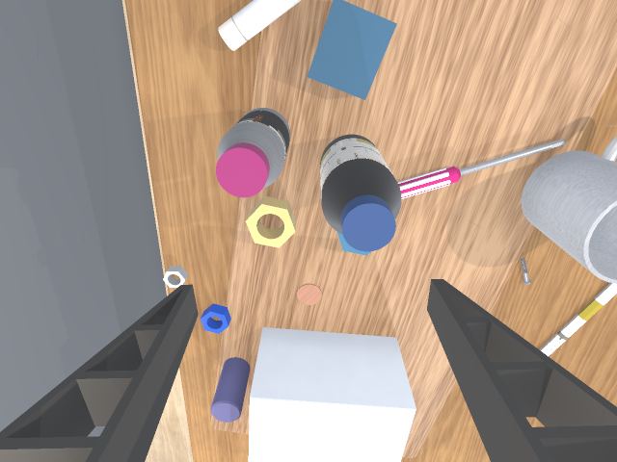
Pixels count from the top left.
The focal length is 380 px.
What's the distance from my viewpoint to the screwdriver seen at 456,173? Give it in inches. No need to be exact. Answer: Somewhere near 12 in.
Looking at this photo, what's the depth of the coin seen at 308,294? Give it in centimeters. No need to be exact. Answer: Its depth is about 38 cm.
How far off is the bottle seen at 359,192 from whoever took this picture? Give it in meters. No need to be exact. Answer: It's about 0.22 m away.
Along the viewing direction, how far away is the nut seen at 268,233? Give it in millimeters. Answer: Looks like 346 mm.
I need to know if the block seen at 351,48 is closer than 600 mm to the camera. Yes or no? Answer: yes
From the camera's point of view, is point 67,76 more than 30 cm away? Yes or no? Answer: yes
